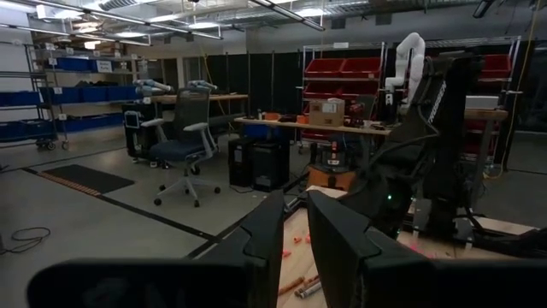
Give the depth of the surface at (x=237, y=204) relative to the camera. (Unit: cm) 277.8 centimeters
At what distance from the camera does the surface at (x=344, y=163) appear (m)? 2.653 meters
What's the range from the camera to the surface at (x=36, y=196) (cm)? 290.5 centimeters
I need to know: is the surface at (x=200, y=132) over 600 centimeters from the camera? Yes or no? no
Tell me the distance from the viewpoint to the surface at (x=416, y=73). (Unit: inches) 82.1 inches
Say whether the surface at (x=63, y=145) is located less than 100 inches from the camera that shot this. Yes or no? no
